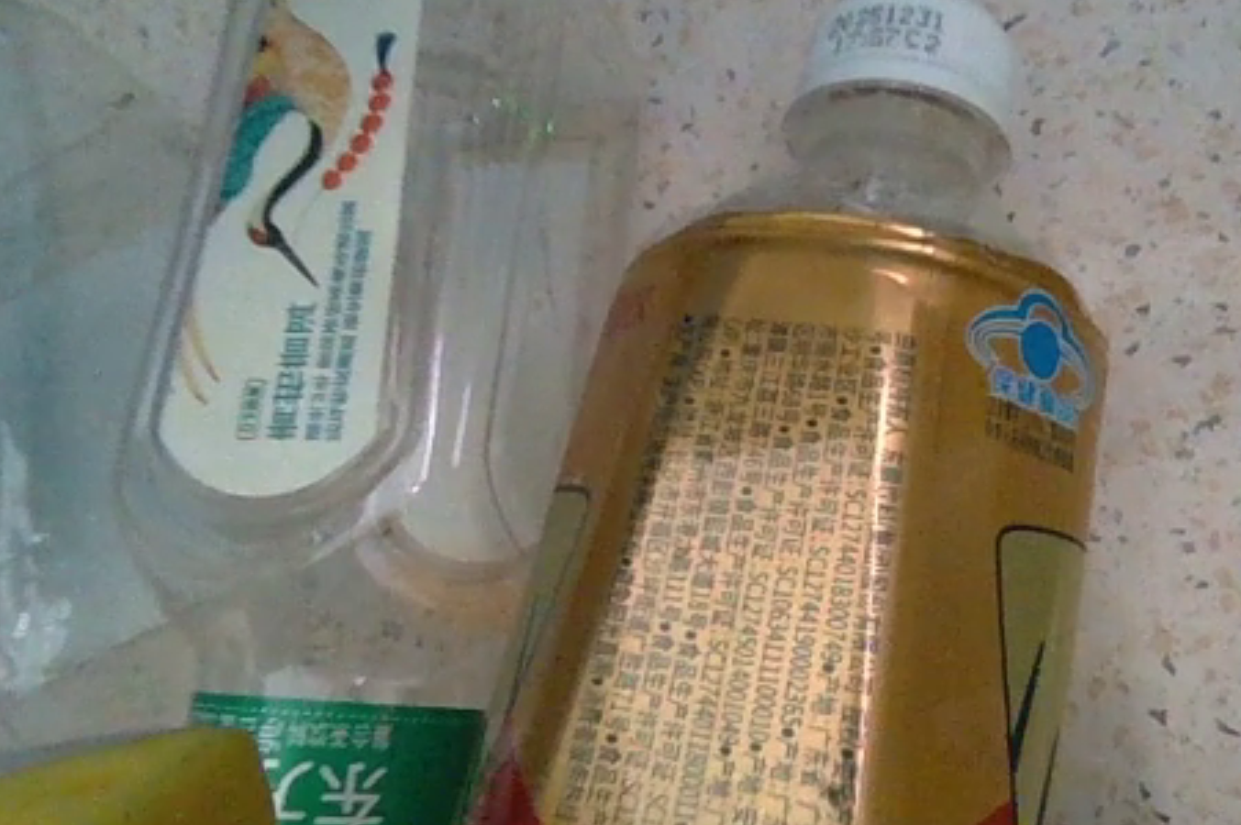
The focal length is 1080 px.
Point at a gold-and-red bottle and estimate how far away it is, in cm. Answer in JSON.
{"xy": [799, 567], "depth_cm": 10.4}
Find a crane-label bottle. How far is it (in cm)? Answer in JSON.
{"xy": [389, 265], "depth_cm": 13.6}
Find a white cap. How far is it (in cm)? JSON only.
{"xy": [906, 45], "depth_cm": 14.0}
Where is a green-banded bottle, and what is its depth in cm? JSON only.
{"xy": [334, 796], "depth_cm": 13.0}
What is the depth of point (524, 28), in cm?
15.2
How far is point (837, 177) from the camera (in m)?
0.14
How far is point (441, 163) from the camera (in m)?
0.14
